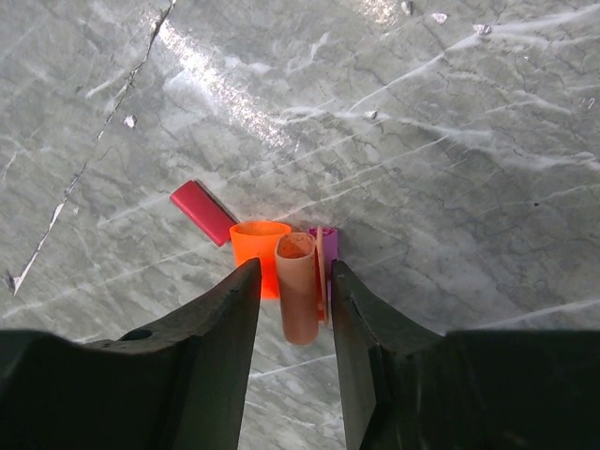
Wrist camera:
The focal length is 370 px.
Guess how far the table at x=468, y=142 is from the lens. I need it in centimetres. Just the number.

13.0

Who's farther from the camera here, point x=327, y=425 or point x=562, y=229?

point x=327, y=425

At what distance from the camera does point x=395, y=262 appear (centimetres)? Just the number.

15.3

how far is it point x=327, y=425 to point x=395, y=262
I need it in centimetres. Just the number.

10.3

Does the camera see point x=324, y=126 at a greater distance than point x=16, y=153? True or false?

False

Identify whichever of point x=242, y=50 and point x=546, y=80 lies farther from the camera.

point x=242, y=50

